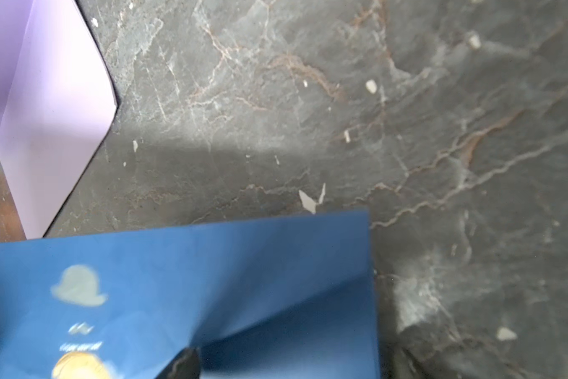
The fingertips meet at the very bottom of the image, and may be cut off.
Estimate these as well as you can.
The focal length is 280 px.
Q1. Estimate the sideways and vertical offset of the purple sheet at (26, 100) from the gripper's line of sight. Reply in plain English.
A1. Correction is 216 mm to the left and 54 mm up.

Q2. Does the TCP fall short of the purple sheet at (26, 100) after 110 mm along its heading? (yes/no)
A2. yes

